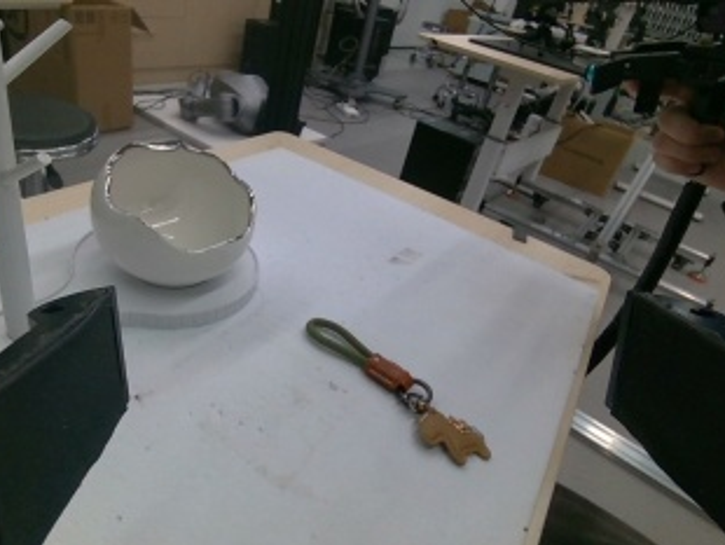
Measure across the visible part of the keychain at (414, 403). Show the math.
True size: about 16.6 cm
Edges: (321, 319), (471, 456)
Size in pixels = sqrt((471 - 321)^2 + (456 - 319)^2) = 203 px
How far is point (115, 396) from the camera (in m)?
0.08
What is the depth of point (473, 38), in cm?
215.0
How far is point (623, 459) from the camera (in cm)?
134.3
